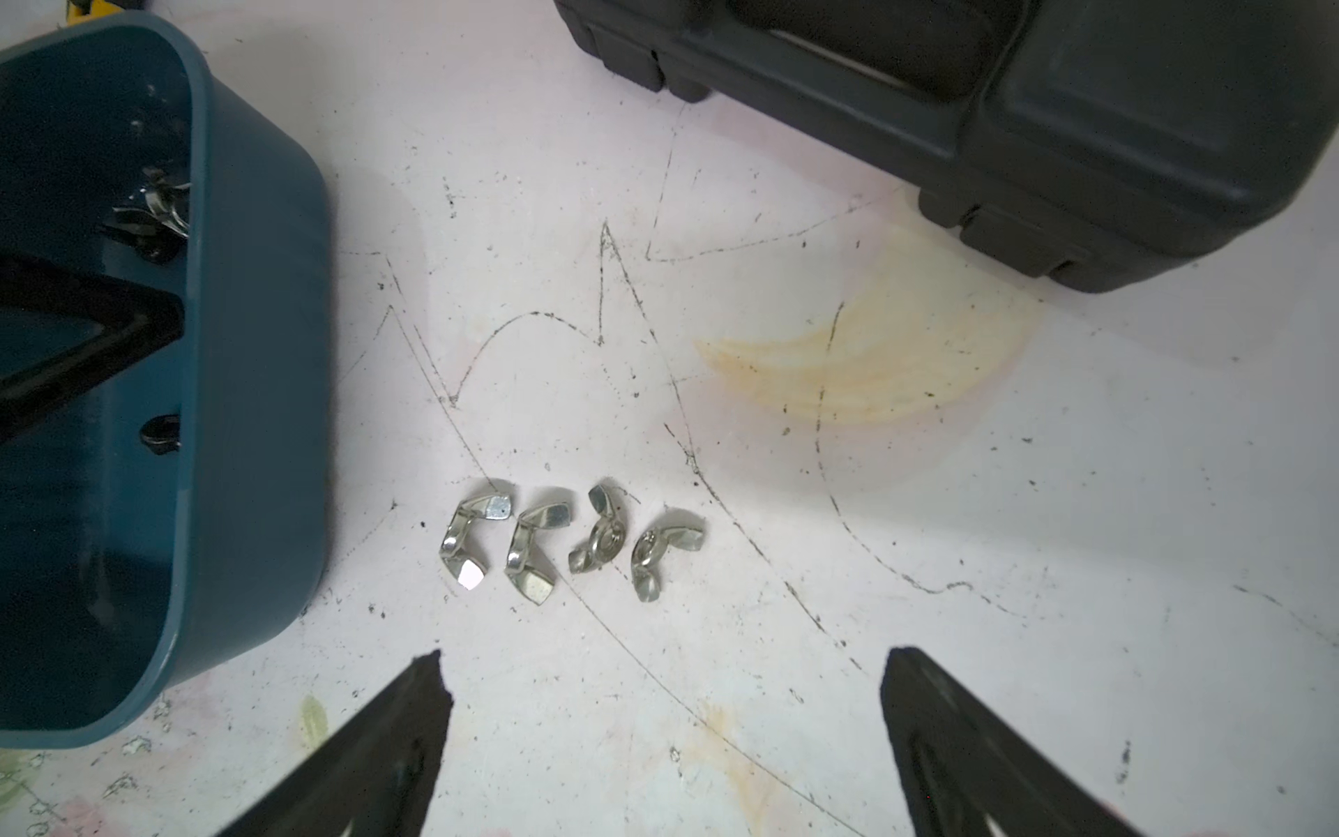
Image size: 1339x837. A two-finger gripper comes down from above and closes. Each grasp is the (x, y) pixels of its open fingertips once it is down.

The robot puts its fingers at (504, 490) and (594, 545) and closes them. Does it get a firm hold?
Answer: No

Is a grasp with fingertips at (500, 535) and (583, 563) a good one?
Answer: Yes

